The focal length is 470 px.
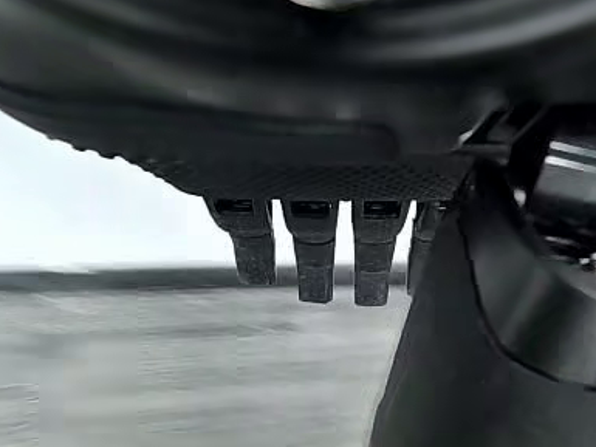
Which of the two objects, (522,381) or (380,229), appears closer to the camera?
(522,381)

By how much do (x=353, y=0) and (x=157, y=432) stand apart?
586 millimetres

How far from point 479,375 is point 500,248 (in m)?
0.016

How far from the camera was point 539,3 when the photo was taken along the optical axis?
0.145 ft

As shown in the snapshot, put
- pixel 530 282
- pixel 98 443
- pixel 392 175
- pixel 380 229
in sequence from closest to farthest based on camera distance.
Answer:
pixel 530 282
pixel 392 175
pixel 380 229
pixel 98 443

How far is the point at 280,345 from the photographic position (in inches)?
22.71

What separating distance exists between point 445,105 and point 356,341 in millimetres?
560

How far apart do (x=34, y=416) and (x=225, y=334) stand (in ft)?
0.719

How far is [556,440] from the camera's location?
0.168ft

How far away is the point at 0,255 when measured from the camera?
0.539m

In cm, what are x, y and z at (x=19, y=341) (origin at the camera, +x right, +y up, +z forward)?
(-30.8, -13.4, 55.6)

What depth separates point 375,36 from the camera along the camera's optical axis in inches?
1.90

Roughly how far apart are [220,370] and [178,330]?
6.9 cm

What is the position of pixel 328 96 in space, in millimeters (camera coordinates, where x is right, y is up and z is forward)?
(4, 14, 53)

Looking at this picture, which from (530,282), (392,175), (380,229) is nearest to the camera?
(530,282)

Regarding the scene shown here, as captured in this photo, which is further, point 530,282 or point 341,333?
point 341,333

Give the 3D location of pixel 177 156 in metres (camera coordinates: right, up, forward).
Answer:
(-0.016, 0.009, 0.067)

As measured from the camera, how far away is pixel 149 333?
1.870 ft

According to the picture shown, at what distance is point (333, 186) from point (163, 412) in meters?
0.542

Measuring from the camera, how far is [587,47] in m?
0.045

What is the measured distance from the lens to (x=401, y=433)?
0.064 meters

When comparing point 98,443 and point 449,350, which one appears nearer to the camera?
point 449,350

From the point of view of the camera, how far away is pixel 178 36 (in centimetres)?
5.1
